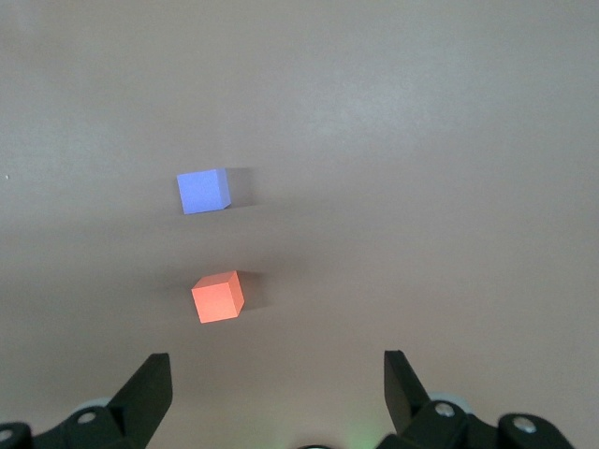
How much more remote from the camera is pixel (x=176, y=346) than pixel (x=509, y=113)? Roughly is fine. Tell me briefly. Roughly 104 mm farther from the camera.
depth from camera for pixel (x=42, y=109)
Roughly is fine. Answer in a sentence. That's 581 mm.
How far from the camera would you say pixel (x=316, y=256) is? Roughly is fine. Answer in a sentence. Its depth is about 618 mm.
